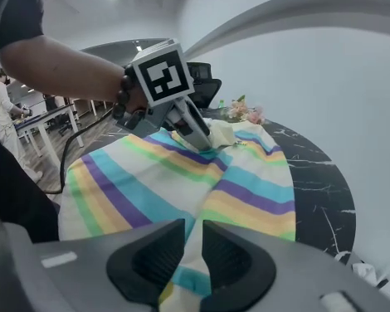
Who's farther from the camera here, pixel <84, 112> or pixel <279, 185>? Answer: pixel <84, 112>
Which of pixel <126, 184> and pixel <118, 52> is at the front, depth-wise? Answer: pixel <126, 184>
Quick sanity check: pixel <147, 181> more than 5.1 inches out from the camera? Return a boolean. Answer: true
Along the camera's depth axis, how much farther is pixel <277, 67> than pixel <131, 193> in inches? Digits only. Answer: 19.8
